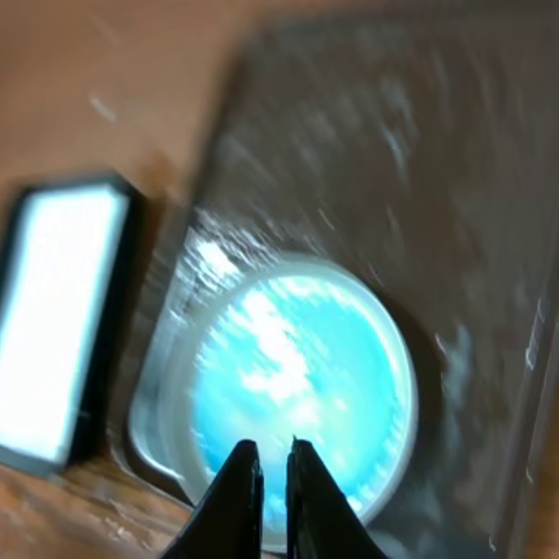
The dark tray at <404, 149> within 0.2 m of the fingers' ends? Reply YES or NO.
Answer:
NO
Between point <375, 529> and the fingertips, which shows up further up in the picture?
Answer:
the fingertips
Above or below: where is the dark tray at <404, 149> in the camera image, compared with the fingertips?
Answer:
above
